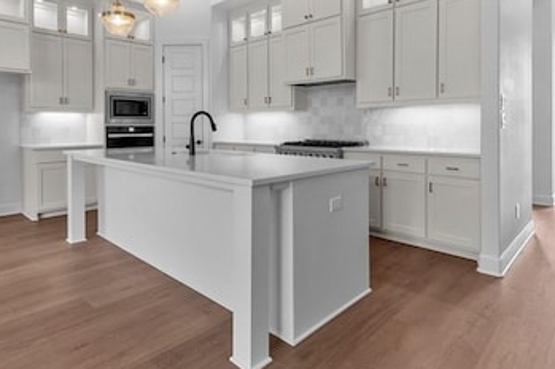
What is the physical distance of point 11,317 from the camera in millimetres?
2189

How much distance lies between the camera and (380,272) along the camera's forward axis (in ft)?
10.0

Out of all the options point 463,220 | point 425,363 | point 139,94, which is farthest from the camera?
point 139,94

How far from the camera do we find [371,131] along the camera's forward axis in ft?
14.6

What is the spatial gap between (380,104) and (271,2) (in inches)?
85.9

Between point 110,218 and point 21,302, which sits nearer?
point 21,302

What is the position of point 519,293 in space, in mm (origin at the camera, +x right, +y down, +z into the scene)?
(1542, 669, 2808)

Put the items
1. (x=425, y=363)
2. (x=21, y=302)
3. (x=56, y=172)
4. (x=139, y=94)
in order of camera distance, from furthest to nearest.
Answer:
1. (x=139, y=94)
2. (x=56, y=172)
3. (x=21, y=302)
4. (x=425, y=363)

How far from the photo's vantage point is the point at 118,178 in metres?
3.29

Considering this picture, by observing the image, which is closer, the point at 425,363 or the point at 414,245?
the point at 425,363

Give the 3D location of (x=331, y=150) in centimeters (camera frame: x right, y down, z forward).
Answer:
(53, -39, 403)

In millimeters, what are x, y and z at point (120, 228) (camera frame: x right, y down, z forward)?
(-1451, 375, 3376)

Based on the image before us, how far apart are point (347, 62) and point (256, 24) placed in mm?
1832

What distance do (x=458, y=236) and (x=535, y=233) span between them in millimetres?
1369

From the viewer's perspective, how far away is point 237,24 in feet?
17.5

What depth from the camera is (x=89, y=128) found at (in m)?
5.08

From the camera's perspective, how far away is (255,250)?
177cm

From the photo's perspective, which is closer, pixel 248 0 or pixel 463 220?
pixel 463 220

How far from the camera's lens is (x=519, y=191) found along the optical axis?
3.71 m

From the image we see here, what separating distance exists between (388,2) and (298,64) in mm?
1176

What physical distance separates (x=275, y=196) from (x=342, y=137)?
118 inches

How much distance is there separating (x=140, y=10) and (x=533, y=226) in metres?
5.52

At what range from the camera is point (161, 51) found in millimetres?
5287
